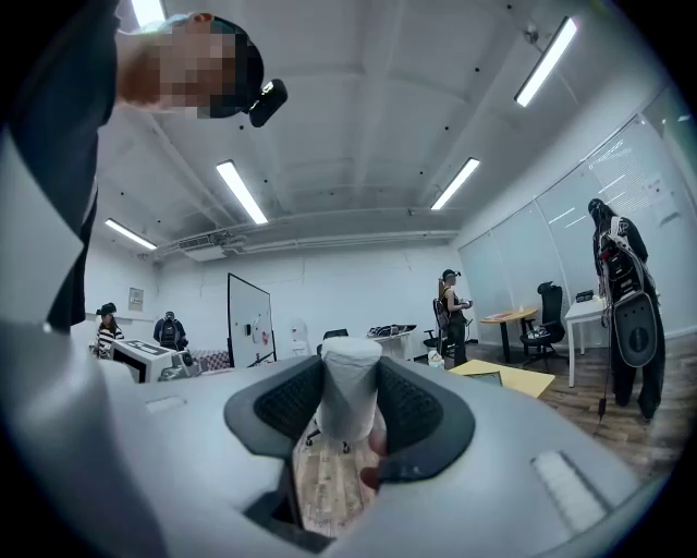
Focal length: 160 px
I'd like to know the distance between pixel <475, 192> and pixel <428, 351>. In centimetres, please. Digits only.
343.3
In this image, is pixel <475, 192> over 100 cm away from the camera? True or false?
True
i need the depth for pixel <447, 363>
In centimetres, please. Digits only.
247.9
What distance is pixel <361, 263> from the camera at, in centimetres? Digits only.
351.3
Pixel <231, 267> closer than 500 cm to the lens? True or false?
True
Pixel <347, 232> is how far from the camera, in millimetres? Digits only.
3650
